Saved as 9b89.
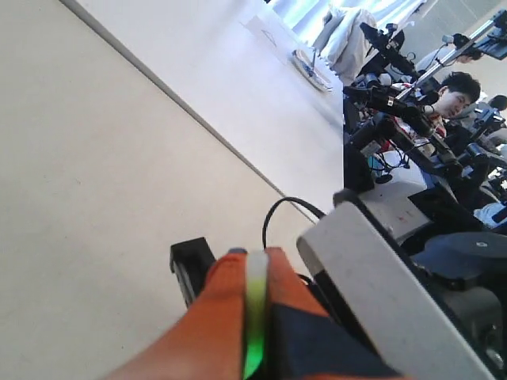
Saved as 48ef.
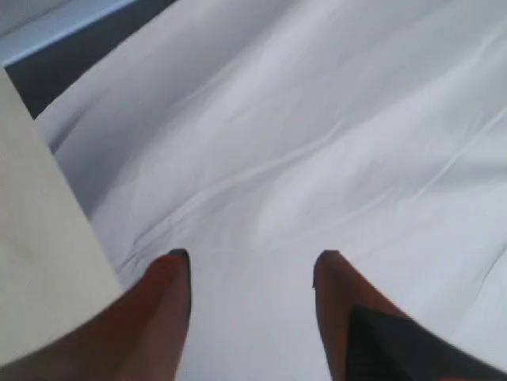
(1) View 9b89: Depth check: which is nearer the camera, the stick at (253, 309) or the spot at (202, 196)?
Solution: The stick at (253, 309)
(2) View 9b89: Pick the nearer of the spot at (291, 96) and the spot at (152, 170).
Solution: The spot at (152, 170)
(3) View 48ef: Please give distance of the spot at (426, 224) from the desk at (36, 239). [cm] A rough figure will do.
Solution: 74 centimetres
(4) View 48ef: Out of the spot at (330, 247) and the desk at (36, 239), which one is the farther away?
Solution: The spot at (330, 247)
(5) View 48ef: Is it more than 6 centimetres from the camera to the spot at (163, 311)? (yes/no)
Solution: Yes
